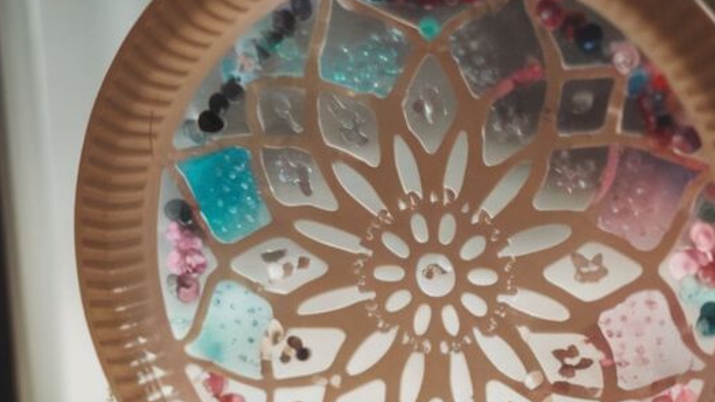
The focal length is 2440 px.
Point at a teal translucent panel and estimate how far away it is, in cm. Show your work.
Location: (234, 330)
Edges: (230, 369), (238, 283)
Size in pixels = √((238 - 230)² + (369 - 283)²) = 86 px
True size ≈ 2.8 cm
Depth = focal length · true size / size in pixels = 2440 · 2.8 / 86 = 79.4 cm
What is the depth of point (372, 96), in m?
0.749
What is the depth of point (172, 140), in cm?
76.3
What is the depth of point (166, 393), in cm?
77.9
